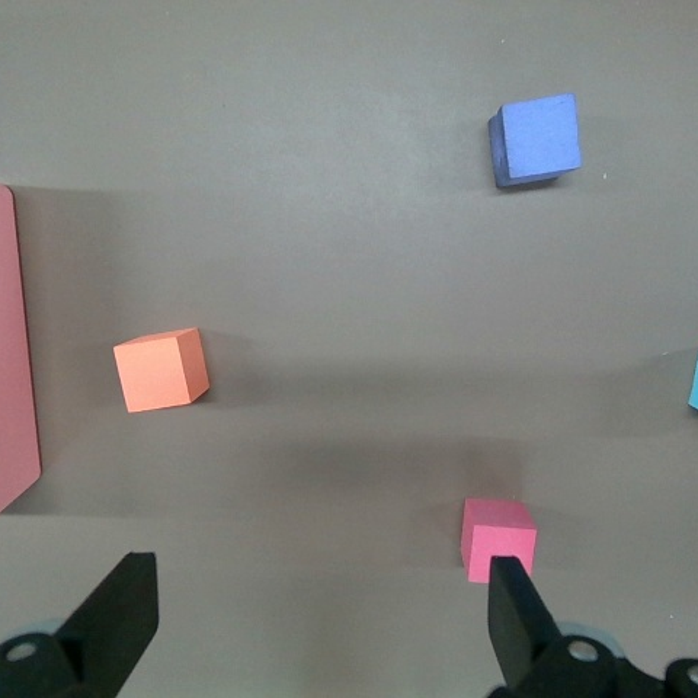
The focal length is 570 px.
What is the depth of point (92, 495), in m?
0.595
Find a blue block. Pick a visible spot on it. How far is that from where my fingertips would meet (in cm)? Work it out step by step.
Where the fingertips would meet: at (325, 568), depth ~ 16.4 cm
Blue block: at (532, 134), depth ~ 45.6 cm
Forward = object depth - fingertip depth = 45.6 - 16.4 = 29.2 cm
Right of the fingertips ~ 15.0 cm
Down from the fingertips ~ -24.2 cm
Total distance = sqrt(forward**2 + right**2 + down**2) = sqrt(29.2**2 + 15.0**2 + (-24.2)**2) = 40.8 cm
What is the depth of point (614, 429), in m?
0.561
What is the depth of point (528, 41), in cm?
50.0
